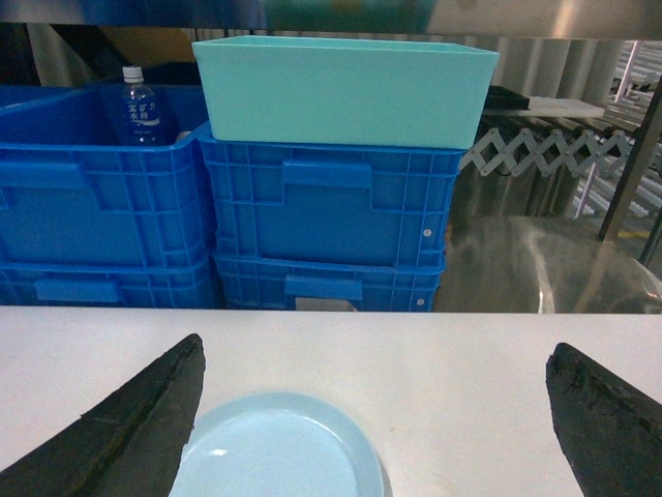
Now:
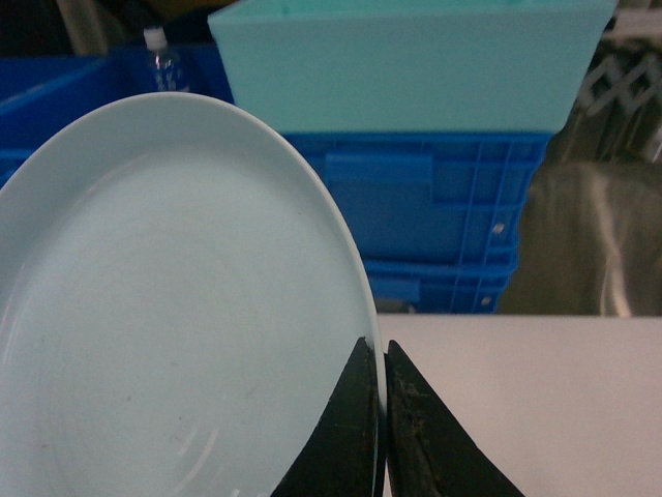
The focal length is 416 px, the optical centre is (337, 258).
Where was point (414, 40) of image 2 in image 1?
[355, 69]
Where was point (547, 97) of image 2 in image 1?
[458, 120]
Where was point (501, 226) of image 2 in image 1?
[429, 231]
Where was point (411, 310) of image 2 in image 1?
[355, 309]
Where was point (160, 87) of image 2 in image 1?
[133, 116]
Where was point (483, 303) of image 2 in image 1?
[418, 304]
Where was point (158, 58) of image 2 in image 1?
[133, 92]
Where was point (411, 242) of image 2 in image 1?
[354, 245]
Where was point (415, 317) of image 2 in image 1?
[358, 312]
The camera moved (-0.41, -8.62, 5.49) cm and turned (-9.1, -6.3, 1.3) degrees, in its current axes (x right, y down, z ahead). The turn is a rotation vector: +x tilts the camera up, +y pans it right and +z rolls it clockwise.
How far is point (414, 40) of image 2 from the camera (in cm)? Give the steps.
Match in image 1: (355, 69)
Lens distortion: small
With the camera's turn undone = (355, 69) rotated by (9.1, 6.3, -1.3) degrees = (400, -21)
Shift in y = -21 - 40 = -61 px
Pixels from centre = -21 - 258 = -279 px
Depth = (focal length * move down - pixels from centre * move ahead) / shift = (416 * (-8.62) - (-279) * 5.49) / (-61) = (-3585.92 - (-1531.71)) / (-61) = -2054.21 / (-61) = 33.7 cm
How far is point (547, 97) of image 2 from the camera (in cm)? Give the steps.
Match in image 1: (458, 120)
Lens distortion: small
With the camera's turn undone = (458, 120) rotated by (9.1, 6.3, -1.3) degrees = (516, 31)
Shift in y = 31 - 97 = -66 px
Pixels from centre = 31 - 258 = -227 px
Depth = (focal length * move down - pixels from centre * move ahead) / shift = (416 * (-8.62) - (-227) * 5.49) / (-66) = (-3585.92 - (-1246.23)) / (-66) = -2339.69 / (-66) = 35.4 cm
